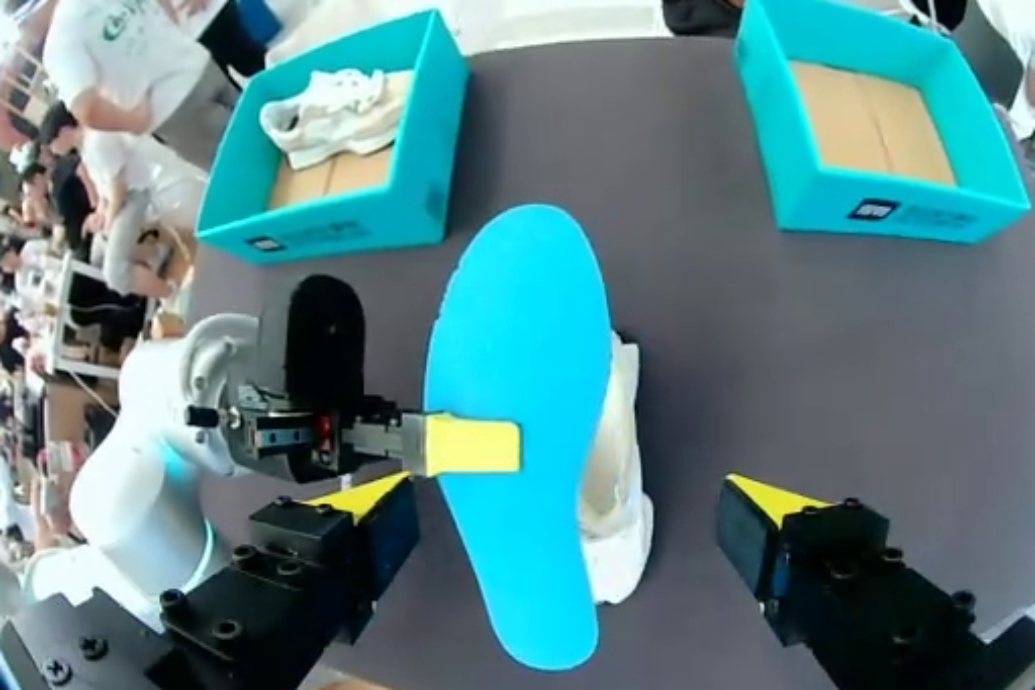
Query: Given the location of the insole at (522, 417), what camera-frame translation (left/right, up/down, forward/back) would bring the shoe at (615, 478) to it? (in inches)
Result: left: 2.3 inches / up: 3.4 inches / back: 6.1 inches
Query: Hey, can you tell me if the insole is narrower than 6 inches? True or false?
Result: true
